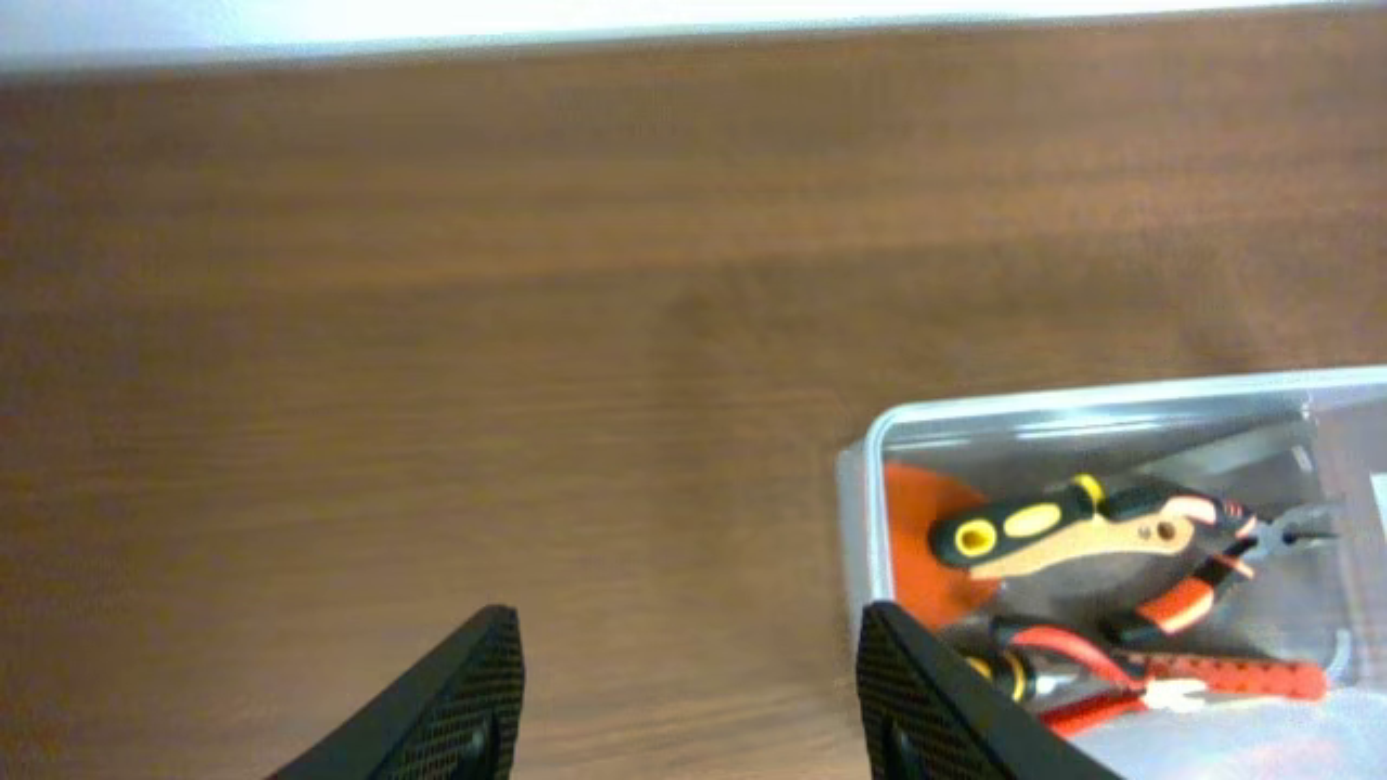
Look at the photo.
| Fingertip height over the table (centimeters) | 29.5 |
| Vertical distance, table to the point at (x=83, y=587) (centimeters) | 0.0 |
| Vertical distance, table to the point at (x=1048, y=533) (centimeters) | 3.4 |
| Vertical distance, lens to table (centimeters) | 39.4 |
